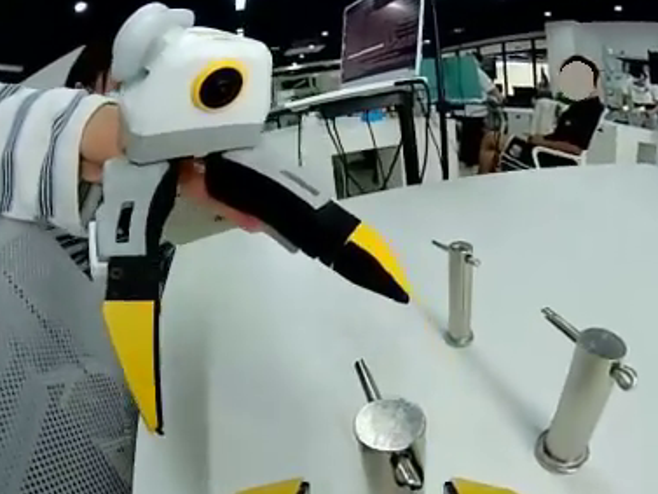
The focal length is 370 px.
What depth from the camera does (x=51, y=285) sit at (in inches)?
8.62

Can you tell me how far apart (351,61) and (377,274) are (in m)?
0.764

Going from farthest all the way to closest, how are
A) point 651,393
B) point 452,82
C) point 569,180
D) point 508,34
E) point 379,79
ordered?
point 508,34 → point 452,82 → point 379,79 → point 569,180 → point 651,393

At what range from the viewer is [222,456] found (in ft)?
0.512

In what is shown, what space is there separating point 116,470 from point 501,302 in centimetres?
28.4

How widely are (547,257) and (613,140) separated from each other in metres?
3.210

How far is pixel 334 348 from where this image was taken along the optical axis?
22.6cm

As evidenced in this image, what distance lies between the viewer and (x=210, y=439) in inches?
6.61

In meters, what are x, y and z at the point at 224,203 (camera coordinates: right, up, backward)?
(-0.064, 0.028, -0.220)

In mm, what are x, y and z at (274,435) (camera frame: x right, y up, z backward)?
(-29, -93, -166)

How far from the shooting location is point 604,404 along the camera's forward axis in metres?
0.098

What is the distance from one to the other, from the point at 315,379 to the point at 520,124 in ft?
13.222

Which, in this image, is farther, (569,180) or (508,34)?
(508,34)

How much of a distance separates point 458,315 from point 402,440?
129 millimetres

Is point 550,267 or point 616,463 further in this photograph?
point 550,267

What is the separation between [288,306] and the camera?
0.937 feet

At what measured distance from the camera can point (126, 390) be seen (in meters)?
0.227

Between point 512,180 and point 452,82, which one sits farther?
point 452,82

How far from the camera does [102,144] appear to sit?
0.178m

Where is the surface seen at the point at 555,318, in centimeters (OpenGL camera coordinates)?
(8.9, -2.5, -12.3)

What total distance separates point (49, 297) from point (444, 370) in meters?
0.272

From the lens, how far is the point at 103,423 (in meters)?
0.187

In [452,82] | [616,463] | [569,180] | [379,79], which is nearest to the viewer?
[616,463]
